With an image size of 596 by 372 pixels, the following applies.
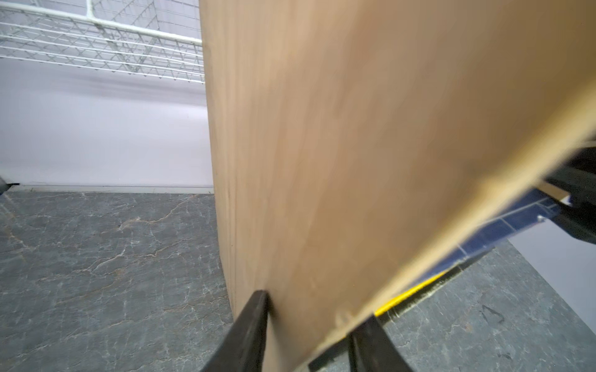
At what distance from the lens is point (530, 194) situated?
0.545 ft

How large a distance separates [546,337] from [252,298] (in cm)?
62.4

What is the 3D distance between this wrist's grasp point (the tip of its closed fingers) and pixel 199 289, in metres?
0.300

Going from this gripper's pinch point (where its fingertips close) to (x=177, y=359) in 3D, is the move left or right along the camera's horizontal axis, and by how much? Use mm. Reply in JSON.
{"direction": "left", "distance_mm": 159}

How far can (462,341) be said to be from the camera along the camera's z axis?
360mm

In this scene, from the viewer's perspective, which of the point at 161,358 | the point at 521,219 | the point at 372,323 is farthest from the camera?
the point at 161,358

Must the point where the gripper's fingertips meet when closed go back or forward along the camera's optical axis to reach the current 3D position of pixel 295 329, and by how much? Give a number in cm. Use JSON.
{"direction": "back", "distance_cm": 1.8}

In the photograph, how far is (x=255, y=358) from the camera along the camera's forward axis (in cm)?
7.1

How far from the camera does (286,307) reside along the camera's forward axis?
7.9cm

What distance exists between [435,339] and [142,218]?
0.550m

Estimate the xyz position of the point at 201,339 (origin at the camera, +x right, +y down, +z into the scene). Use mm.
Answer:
(-137, 200, 285)

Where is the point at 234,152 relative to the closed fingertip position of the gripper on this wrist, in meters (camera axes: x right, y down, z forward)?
(-0.035, -0.066, 0.016)

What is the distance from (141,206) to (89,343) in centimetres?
20.5

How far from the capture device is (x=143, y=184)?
0.438m

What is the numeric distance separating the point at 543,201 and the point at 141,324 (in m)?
0.453

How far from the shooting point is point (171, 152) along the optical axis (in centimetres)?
41.4

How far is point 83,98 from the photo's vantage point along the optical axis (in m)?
0.327

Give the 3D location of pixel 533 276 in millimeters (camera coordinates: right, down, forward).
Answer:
(558, 210, 503)

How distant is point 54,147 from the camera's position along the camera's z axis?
1.182ft

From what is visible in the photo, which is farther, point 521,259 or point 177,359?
point 521,259

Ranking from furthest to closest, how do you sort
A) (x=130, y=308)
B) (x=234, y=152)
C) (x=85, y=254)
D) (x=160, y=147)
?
(x=160, y=147) > (x=85, y=254) > (x=130, y=308) > (x=234, y=152)

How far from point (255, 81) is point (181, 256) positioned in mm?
372

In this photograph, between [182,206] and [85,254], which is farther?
[182,206]

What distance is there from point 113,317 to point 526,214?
0.463 m

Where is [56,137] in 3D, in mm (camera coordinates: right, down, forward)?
(-415, -72, 353)

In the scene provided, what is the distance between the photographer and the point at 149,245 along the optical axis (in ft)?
1.167

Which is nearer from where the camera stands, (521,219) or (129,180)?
(521,219)
